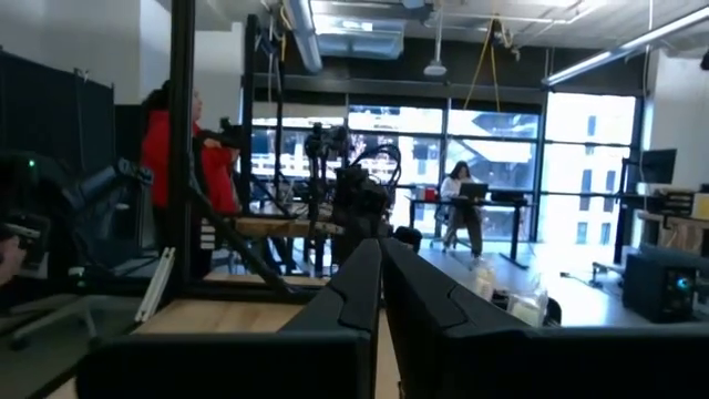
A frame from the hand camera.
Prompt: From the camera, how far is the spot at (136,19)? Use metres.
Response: Roughly 3.286 metres from the viewpoint.

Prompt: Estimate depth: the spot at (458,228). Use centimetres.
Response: Close to 415.7 centimetres.

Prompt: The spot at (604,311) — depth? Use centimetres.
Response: Estimated at 282.5 centimetres.

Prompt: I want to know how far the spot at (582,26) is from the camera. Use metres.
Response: Somewhere near 3.802 metres.

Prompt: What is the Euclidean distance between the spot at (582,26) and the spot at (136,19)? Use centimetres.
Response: Looks like 446.4 centimetres.

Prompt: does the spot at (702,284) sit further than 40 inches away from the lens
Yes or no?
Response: Yes

